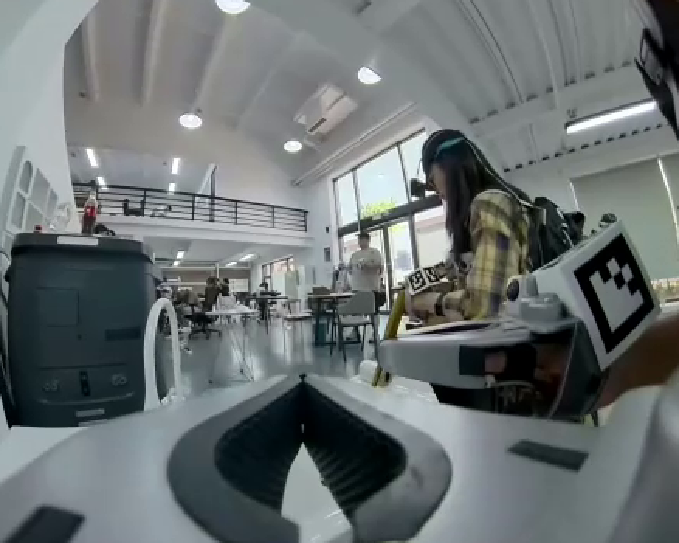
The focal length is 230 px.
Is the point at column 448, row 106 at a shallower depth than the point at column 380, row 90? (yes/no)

Yes

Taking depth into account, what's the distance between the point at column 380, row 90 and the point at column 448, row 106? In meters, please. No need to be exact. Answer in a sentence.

The direct distance between the point at column 380, row 90 and the point at column 448, row 106 works out to 3.5 metres.

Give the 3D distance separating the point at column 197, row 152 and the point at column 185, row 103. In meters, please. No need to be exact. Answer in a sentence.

Between the point at column 197, row 152 and the point at column 185, row 103, the distance is 1.3 metres.

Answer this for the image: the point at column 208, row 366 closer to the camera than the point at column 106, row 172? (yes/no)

Yes

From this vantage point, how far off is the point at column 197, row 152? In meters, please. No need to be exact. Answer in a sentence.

Relative to the camera, the point at column 197, row 152 sits at a depth of 4.7 metres.

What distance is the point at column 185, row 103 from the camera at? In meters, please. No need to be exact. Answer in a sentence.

Relative to the camera, the point at column 185, row 103 sits at a depth of 4.0 metres.

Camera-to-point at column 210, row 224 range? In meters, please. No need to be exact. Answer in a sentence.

Seen from the camera, the point at column 210, row 224 lies at a depth of 5.1 metres.

